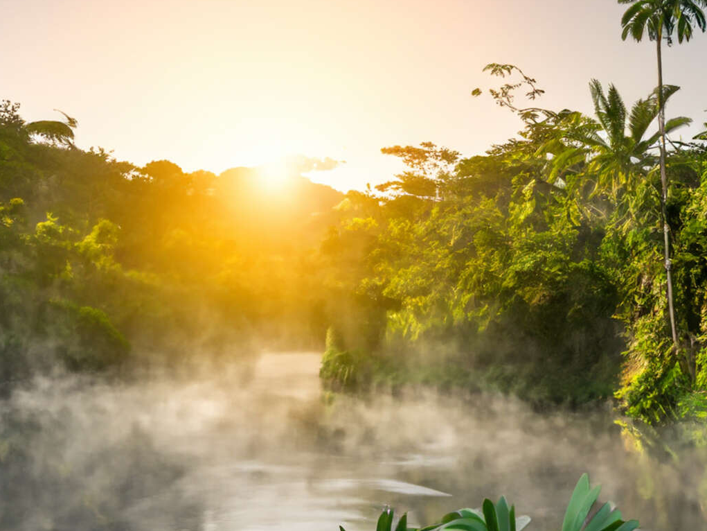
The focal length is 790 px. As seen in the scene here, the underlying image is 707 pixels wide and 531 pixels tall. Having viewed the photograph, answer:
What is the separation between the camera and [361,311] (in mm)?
37240

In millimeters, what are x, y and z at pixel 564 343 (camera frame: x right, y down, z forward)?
(7217, 2708, 28560)

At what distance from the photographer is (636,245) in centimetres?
2229

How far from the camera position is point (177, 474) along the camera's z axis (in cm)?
1702

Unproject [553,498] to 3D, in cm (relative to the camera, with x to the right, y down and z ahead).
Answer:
(355, 418, 1478)

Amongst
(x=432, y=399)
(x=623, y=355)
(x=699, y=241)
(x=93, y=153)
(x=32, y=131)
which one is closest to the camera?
(x=699, y=241)

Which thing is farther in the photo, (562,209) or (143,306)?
(143,306)

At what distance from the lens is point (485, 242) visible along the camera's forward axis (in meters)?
28.1

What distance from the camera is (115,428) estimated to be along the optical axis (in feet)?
74.2

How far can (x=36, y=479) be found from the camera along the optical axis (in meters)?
15.5

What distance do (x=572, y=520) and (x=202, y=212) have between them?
192 feet

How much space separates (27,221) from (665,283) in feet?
104

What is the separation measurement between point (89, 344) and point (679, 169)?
26.1 meters

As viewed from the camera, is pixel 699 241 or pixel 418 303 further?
pixel 418 303

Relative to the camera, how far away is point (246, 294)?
55503mm

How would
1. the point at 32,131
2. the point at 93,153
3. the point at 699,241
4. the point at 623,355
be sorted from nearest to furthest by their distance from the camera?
the point at 699,241
the point at 623,355
the point at 32,131
the point at 93,153

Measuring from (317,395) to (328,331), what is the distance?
6.77 meters

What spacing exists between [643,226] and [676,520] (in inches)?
397

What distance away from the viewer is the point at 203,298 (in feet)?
171

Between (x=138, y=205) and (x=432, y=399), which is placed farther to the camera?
(x=138, y=205)

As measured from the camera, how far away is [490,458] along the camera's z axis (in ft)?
62.5

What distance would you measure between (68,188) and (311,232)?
110 feet

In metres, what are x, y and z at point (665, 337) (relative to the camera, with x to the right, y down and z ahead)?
(7.53, 1.77, 20.37)
